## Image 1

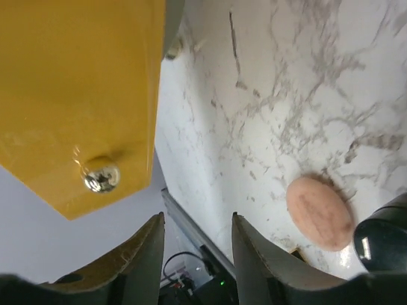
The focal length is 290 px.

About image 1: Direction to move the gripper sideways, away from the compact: left.
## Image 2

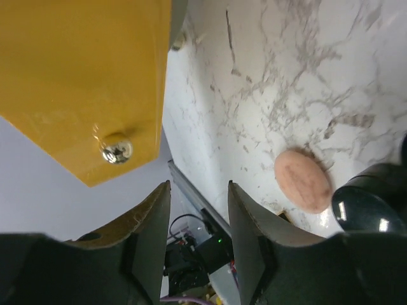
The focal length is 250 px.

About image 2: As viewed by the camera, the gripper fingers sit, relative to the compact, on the left.
